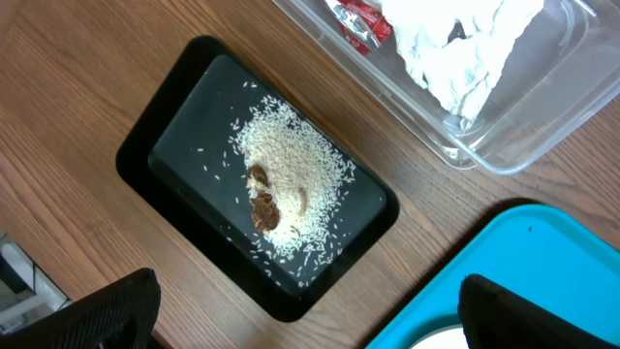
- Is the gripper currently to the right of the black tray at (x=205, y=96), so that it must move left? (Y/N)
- Y
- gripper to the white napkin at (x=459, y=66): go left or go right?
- Right
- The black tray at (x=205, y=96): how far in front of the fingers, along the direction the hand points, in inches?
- 11.3 inches
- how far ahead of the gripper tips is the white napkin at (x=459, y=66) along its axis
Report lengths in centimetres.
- 22.4 centimetres
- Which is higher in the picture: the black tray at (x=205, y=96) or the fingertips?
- The black tray at (x=205, y=96)
